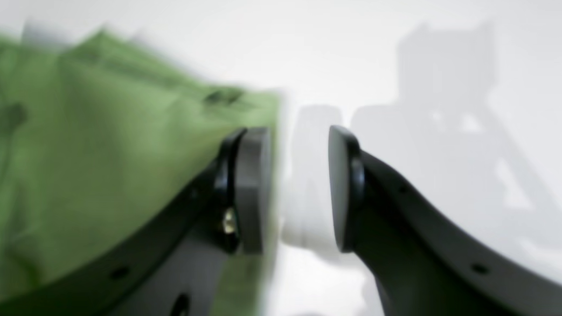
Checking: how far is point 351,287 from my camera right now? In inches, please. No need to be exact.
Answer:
5in
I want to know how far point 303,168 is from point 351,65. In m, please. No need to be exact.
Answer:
0.05m
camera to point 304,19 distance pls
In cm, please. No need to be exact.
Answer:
14cm
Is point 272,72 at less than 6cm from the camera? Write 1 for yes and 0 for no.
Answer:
0
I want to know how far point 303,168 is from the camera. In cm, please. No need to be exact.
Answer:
14cm
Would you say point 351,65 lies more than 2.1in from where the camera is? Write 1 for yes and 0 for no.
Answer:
1
